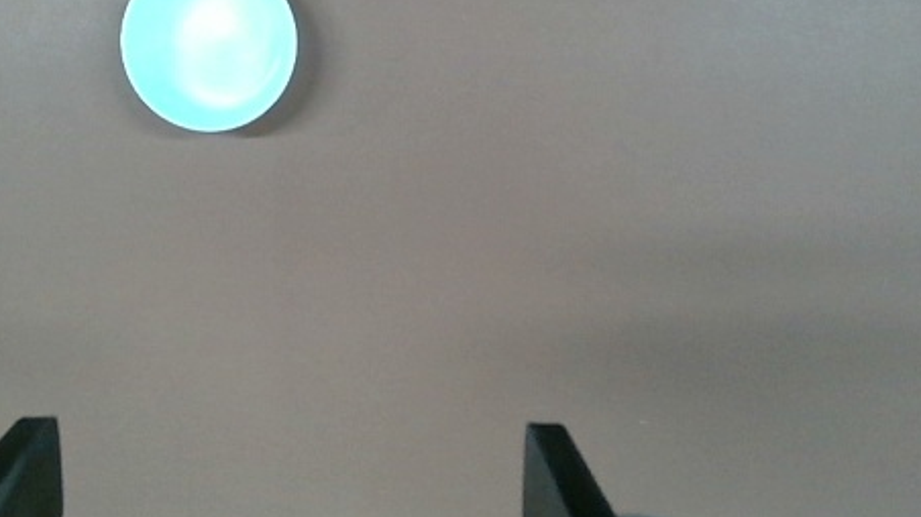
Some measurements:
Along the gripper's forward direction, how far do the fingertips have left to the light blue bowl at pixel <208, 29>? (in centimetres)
roughly 41.2 centimetres

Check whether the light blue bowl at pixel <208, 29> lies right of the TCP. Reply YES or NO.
NO

